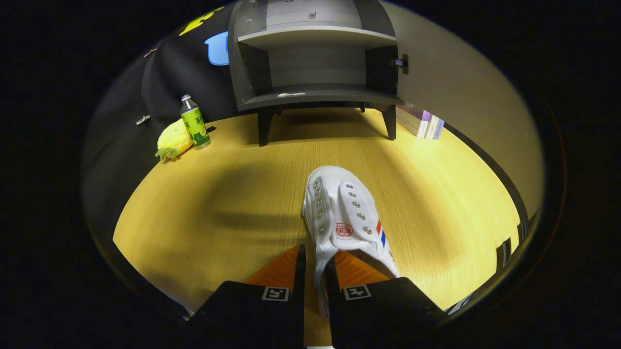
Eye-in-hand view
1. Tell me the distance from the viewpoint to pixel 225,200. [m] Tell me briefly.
Measured from the camera, pixel 225,200 is 0.228 meters away.
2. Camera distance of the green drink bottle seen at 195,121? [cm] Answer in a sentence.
Along the camera's viewing axis, the green drink bottle seen at 195,121 is 31.6 centimeters out.
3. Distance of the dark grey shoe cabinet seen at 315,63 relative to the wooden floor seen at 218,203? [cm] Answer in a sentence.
The wooden floor seen at 218,203 and the dark grey shoe cabinet seen at 315,63 sit about 54.8 centimeters from each other.
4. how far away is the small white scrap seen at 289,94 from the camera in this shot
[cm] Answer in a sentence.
Measured from the camera, the small white scrap seen at 289,94 is 26.9 centimeters away.
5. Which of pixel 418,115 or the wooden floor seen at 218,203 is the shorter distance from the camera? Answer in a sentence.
From the camera's viewpoint, the closer of pixel 418,115 and the wooden floor seen at 218,203 is the wooden floor seen at 218,203.
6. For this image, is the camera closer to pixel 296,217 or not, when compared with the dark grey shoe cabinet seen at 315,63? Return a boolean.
True
